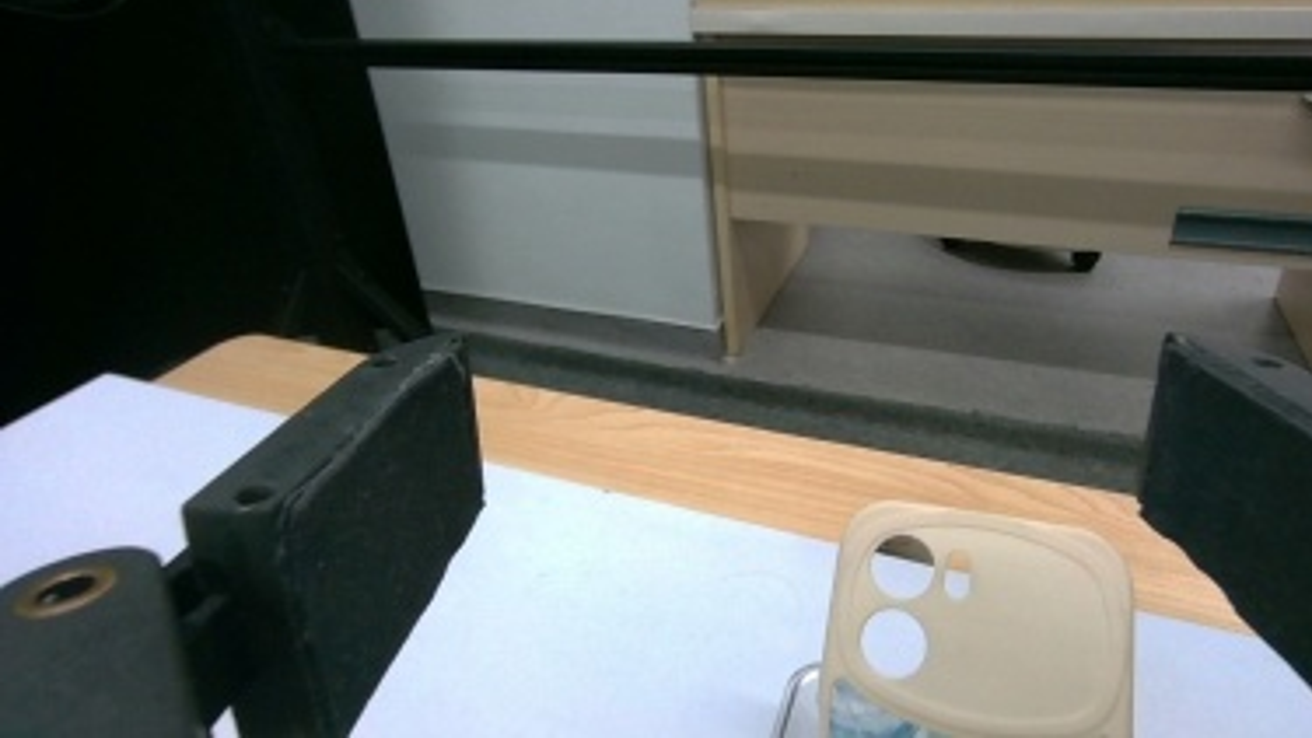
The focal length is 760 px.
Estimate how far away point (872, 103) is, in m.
1.300
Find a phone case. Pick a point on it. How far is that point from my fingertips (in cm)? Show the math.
Where the fingertips would meet: pixel (799, 361), depth ≈ 11.2 cm
Phone case: pixel (981, 634), depth ≈ 20.8 cm
Ahead = object depth - fingertip depth = 20.8 - 11.2 = 9.6 cm
Right of the fingertips ≈ 5.8 cm
Down from the fingertips ≈ 8.1 cm
Distance = √(ahead² + right² + down²) = √(9.6² + 5.8² + 8.1²) = 13.8 cm
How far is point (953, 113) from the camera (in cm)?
126.3
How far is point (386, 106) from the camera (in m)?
1.635
